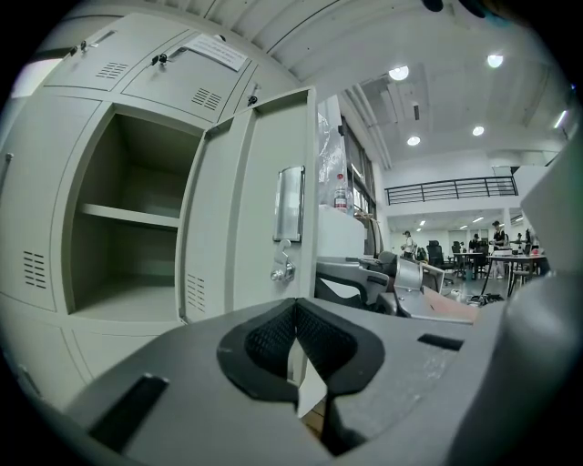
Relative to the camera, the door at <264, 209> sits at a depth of 159 mm.
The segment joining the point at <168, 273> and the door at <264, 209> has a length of 611 mm.
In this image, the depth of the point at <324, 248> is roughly 462 mm.
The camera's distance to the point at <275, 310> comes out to 84 mm.
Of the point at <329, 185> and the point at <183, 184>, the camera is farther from the point at <329, 185>.
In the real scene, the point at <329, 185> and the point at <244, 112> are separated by 588 mm, point to point.
